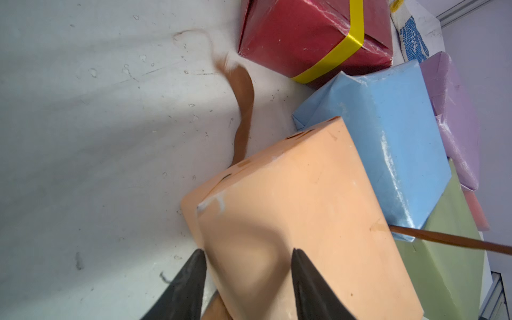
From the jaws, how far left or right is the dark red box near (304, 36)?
0.042 m to the right

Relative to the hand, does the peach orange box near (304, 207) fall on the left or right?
right

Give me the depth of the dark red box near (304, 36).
roughly 0.144 m

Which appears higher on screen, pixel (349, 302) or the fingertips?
the fingertips

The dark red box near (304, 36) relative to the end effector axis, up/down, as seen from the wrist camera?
0.104 m up

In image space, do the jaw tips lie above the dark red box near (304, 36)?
no

